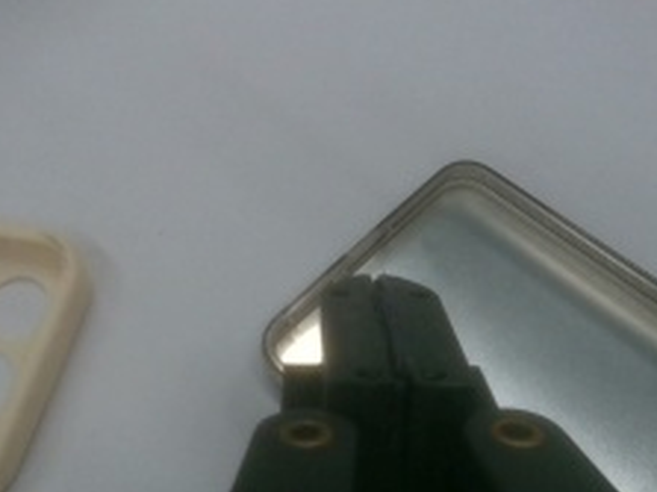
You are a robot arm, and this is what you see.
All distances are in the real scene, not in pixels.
[INFO] spatial distance the spot at pixel <549, 175> to the spot at pixel <540, 134>: 0.016 m
[INFO] depth at the spot at pixel <623, 410>: 0.149 m
[INFO] lens-to-spot at pixel <508, 316> distance: 0.163 m
[INFO] range to the spot at pixel <499, 269>: 0.170 m
[INFO] depth reading for the spot at pixel <549, 175>: 0.187 m
